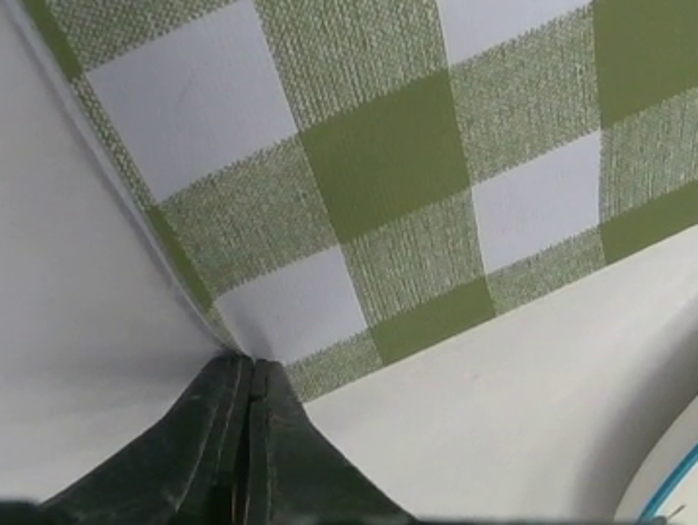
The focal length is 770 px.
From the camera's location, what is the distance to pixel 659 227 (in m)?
0.17

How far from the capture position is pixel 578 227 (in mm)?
157

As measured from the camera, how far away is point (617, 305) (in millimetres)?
177

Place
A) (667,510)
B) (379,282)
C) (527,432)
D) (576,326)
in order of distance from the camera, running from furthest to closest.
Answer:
(667,510)
(527,432)
(576,326)
(379,282)

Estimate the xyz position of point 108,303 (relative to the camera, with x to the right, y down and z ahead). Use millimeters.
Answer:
(-42, 7, 128)

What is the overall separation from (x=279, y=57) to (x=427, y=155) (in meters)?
0.03

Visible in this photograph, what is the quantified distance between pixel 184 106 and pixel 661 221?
0.341 feet

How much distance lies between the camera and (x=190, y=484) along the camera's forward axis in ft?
0.27

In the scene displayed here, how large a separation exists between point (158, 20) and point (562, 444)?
0.16m

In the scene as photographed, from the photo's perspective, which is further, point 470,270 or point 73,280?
point 470,270

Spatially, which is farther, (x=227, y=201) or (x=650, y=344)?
(x=650, y=344)

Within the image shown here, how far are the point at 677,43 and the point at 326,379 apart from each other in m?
0.09

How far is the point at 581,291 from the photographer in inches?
6.67

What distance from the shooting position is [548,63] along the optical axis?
5.13 inches

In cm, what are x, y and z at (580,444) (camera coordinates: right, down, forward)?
(6.1, 4.9, 21.0)

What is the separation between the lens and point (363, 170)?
0.13 metres

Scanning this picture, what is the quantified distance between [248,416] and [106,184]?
0.04 m

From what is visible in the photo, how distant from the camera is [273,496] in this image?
80mm

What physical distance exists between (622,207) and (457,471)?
81 mm

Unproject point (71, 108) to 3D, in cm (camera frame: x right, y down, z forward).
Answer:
(-3.9, -2.2, 10.5)

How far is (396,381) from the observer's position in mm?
168

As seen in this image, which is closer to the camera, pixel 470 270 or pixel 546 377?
pixel 470 270

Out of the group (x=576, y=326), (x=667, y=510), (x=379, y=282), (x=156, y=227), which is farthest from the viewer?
(x=667, y=510)
